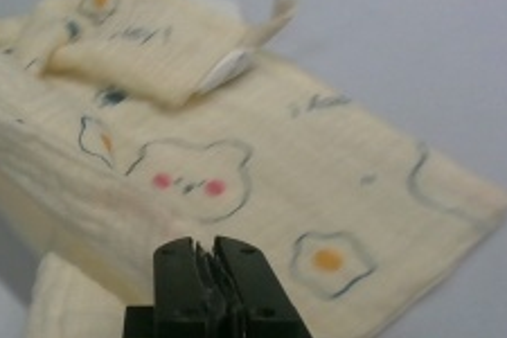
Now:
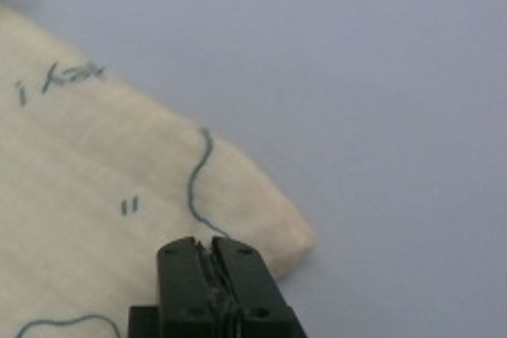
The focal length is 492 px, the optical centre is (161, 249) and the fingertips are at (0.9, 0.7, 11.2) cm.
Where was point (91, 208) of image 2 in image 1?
[341, 178]
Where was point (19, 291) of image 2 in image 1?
[298, 216]
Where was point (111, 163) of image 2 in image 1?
[356, 155]
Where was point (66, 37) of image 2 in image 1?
[322, 79]
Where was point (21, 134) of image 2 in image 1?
[295, 132]
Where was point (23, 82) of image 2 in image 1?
[296, 103]
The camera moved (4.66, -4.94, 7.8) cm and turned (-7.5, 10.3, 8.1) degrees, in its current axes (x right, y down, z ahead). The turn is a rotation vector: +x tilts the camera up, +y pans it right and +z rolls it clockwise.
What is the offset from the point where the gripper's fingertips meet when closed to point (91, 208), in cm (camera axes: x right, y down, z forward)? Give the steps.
Same point in image 1: (341, 178)
Lens distortion: small
Corrected for the turn = (341, 178) rotated by (7.5, -10.3, -8.1) degrees = (234, 97)
Parallax in x = 234 − 91 = 143 px
Pixels from centre = 234 − 161 = 73 px
Depth = (focal length × move right − pixels from centre × move ahead) ÷ parallax = (492 × 4.66 − 73 × 7.8) ÷ 143 = (2292.72 − 569.4) ÷ 143 = 1723.32 ÷ 143 = 12.1 cm
Right of the camera = (x − centre x) × depth ÷ focal length = (91 − 161) × 12.1 ÷ 492 = -1.7 cm
Down from the camera = (y − centre y) × depth ÷ focal length = (208 − 249) × 12.1 ÷ 492 = -1.0 cm
Offset = (right, down, depth) − fingertips = (-1.7, -1.0, 12.1) − (0.9, 0.7, 11.2) = (-2.6, -1.7, 0.9) cm
If I closed now, would that point be between the fingertips? maybe
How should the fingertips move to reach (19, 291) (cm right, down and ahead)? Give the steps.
Same point in image 1: (298, 216)
Lens distortion: small
Corrected for the turn = (298, 216) rotated by (7.5, -10.3, -8.1) degrees = (198, 140)
Parallax in x = 198 − 19 = 179 px
Pixels from centre = 198 − 161 = 37 px
Depth = (focal length × move right − pixels from centre × move ahead) ÷ parallax = (492 × 4.66 − 37 × 7.8) ÷ 179 = (2292.72 − 288.6) ÷ 179 = 2004.12 ÷ 179 = 11.2 cm
Right of the camera = (x − centre x) × depth ÷ focal length = (19 − 161) × 11.2 ÷ 492 = -3.2 cm
Down from the camera = (y − centre y) × depth ÷ focal length = (291 − 249) × 11.2 ÷ 492 = 1.0 cm
Offset = (right, down, depth) − fingertips = (-3.2, 1.0, 11.2) − (0.9, 0.7, 11.2) = (-4.1, 0.3, 0.0) cm
If I closed now, would that point be between the fingertips? maybe
